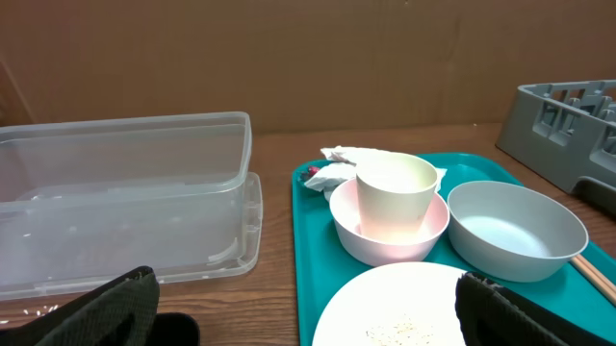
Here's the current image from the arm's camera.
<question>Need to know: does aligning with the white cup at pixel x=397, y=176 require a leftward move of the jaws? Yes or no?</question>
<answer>no</answer>
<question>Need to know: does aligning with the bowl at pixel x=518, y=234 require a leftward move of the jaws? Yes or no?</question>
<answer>no</answer>
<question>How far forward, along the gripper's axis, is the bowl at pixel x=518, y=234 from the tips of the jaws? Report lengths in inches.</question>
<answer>About 8.2 in.</answer>
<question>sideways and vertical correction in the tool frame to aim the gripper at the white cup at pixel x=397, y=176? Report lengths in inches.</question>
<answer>You'd move 3.6 in right and 2.9 in down.</answer>
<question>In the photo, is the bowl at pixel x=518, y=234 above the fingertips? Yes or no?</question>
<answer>Yes.</answer>
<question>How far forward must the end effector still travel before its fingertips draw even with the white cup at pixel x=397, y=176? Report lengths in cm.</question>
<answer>Close to 22.1 cm.</answer>
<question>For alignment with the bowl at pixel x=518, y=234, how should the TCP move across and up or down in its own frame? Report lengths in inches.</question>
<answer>The gripper should go 9.1 in right and 5.5 in down.</answer>
